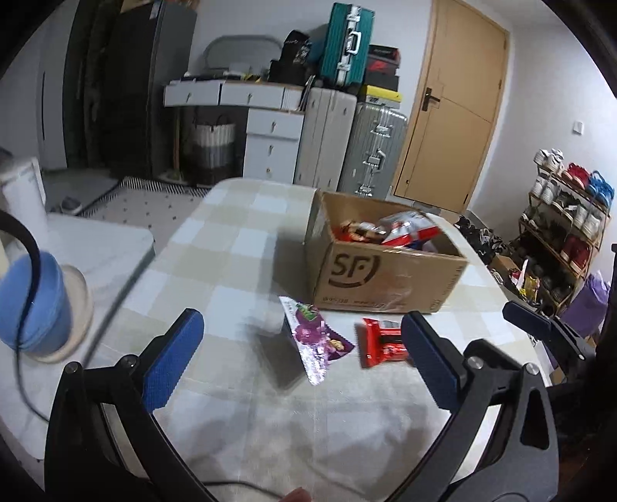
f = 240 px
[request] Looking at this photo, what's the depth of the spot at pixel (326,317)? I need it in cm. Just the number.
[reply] 34.2
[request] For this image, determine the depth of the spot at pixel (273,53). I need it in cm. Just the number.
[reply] 146.8
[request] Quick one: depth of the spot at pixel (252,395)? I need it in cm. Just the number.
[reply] 23.0
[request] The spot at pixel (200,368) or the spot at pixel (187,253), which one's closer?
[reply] spot at pixel (200,368)
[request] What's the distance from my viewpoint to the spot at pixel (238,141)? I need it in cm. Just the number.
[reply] 167.0
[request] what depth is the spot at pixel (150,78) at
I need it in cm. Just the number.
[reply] 117.6
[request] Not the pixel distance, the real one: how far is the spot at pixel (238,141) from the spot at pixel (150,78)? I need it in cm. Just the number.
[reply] 91.6
